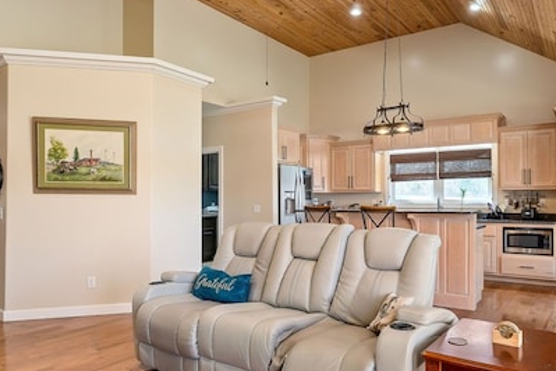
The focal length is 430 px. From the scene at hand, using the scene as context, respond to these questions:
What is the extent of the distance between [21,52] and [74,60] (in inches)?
18.4

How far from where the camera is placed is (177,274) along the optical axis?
3447mm

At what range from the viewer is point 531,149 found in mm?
6025

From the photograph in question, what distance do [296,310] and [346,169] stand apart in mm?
5323

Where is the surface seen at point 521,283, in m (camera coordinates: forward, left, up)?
(5.85, -3.49, -1.40)

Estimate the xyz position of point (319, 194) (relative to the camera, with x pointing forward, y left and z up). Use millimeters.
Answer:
(8449, -843, -183)

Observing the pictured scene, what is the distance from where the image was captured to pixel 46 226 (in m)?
4.79

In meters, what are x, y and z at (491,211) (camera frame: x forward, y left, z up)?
(6.52, -3.36, -0.41)

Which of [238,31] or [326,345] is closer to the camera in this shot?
[326,345]

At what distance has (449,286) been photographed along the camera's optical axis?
472 centimetres

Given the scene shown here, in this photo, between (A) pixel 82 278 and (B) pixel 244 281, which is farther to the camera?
(A) pixel 82 278

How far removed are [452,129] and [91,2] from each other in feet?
17.8

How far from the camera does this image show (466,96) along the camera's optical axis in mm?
6943

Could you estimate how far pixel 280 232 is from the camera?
3.27 meters

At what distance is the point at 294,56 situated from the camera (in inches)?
334

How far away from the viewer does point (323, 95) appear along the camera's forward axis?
8632 mm

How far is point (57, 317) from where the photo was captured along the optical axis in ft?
15.5

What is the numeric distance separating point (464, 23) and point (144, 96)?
16.9 ft

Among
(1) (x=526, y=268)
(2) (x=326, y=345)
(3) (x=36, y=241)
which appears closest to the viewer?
(2) (x=326, y=345)

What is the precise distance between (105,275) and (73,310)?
467 millimetres

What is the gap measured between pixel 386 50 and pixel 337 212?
12.0 feet

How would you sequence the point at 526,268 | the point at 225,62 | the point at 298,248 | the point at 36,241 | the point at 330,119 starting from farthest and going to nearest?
the point at 330,119 → the point at 225,62 → the point at 526,268 → the point at 36,241 → the point at 298,248

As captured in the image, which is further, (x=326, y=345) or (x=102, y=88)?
(x=102, y=88)
